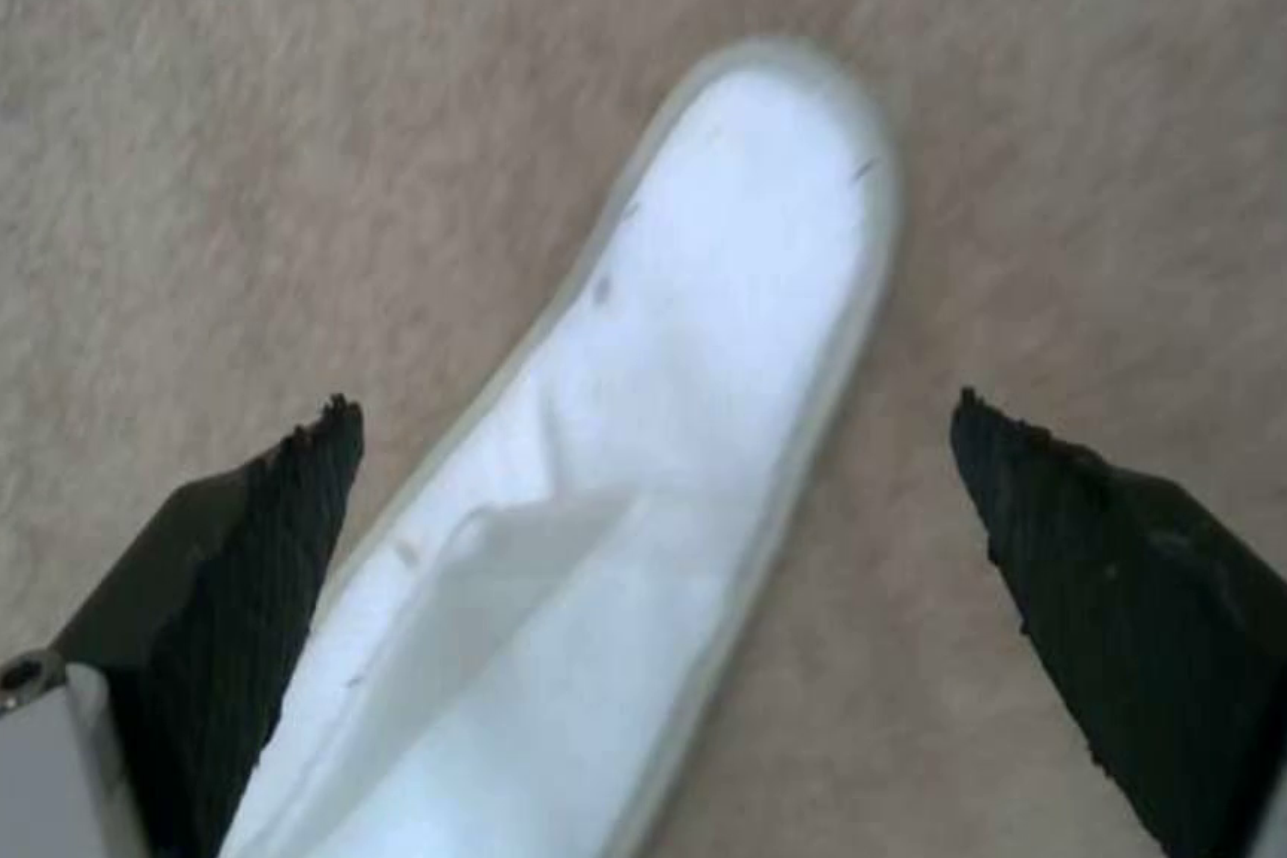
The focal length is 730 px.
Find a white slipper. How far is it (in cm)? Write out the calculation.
Position in the image: (525, 635)
Endpoints: (425, 462), (747, 608)
Size in pixels = sqrt((747 - 425)**2 + (608 - 462)**2) = 354 px
True size ~ 10.7 cm
Depth = focal length * true size / size in pixels = 730 * 10.7 / 354 = 22.1 cm
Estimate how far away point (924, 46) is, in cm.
23.2
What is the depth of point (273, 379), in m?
0.259
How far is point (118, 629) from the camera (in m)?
0.075
